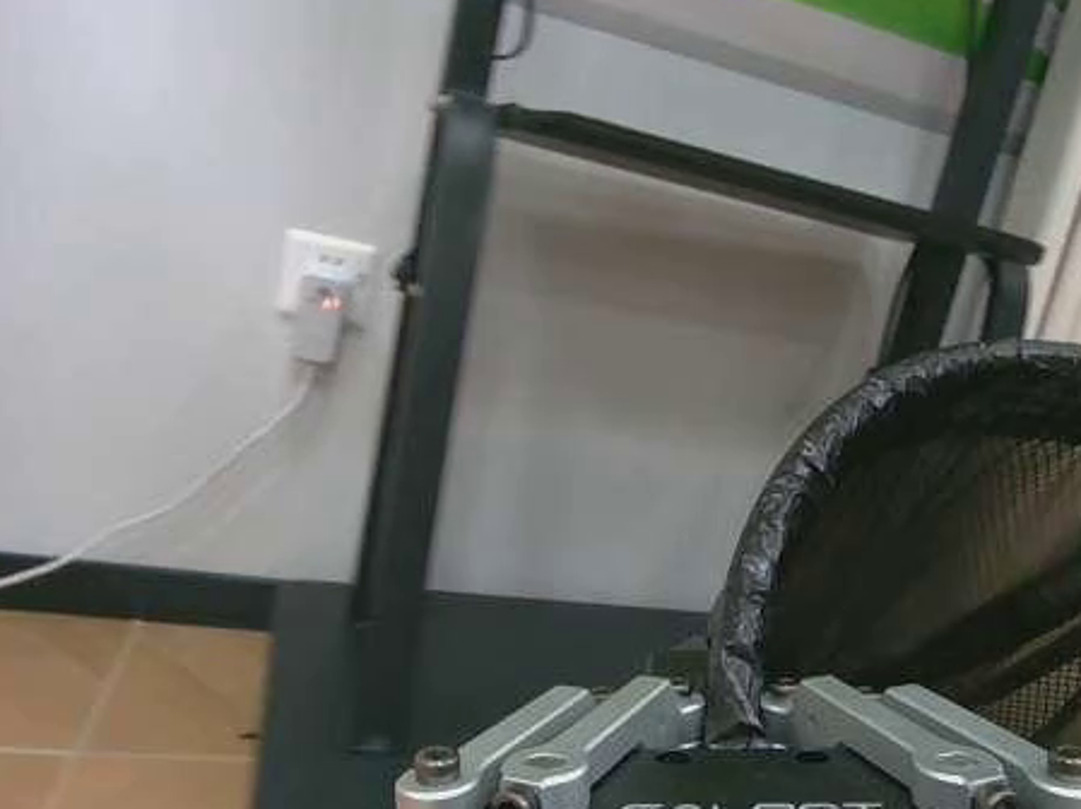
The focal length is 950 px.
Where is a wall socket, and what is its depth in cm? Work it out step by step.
Pixel: (314, 254)
Endpoints: (279, 269), (367, 283)
Apparent span = sqrt((367 - 279)**2 + (283 - 269)**2) = 89 px
Physical span ~ 8.4 cm
Depth = focal length * physical span / apparent span = 950 * 8.4 / 89 = 89.7 cm
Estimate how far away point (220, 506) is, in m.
0.991
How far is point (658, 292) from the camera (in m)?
1.052
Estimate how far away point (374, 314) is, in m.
0.974
